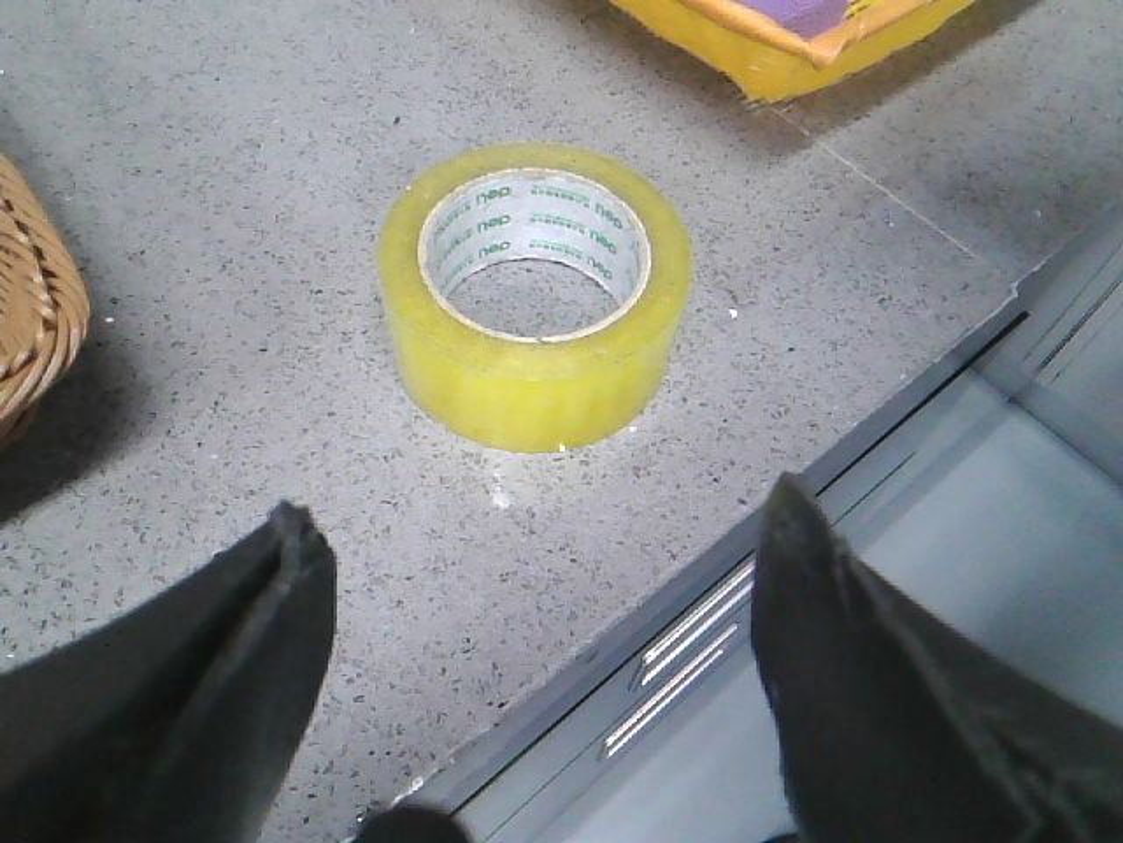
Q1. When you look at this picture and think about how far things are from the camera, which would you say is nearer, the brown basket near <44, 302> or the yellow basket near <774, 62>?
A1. The brown basket.

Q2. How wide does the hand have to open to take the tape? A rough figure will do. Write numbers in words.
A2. Ten centimetres.

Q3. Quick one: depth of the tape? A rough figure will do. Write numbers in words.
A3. Thirty-four centimetres.

